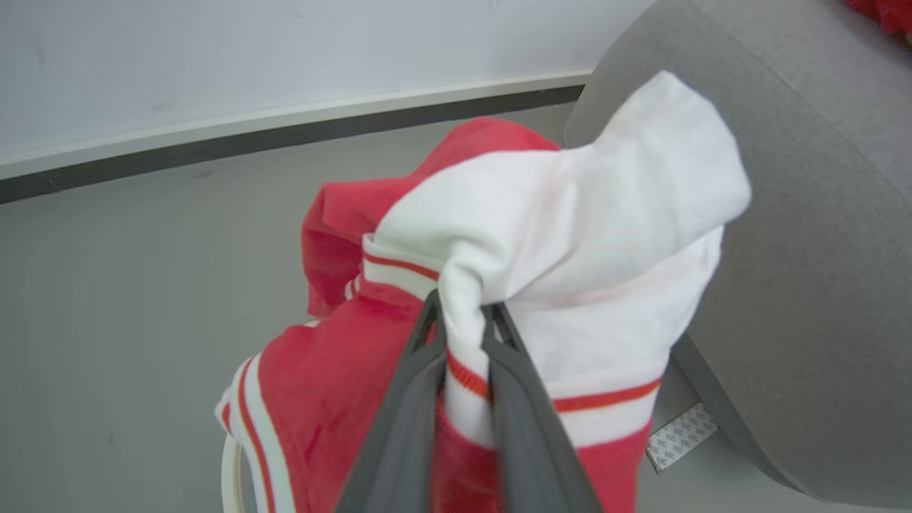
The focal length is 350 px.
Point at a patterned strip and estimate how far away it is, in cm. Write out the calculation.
Pixel: (681, 434)
Endpoints: (669, 422), (689, 451)
Apparent size = √((689 − 669)² + (451 − 422)²) = 35 px
Physical size ≈ 4.4 cm
Depth = focal length × physical size / apparent size = 350 × 4.4 / 35 = 44.0 cm
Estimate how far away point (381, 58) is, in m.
0.526
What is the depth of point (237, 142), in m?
0.537
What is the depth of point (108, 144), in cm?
45.2
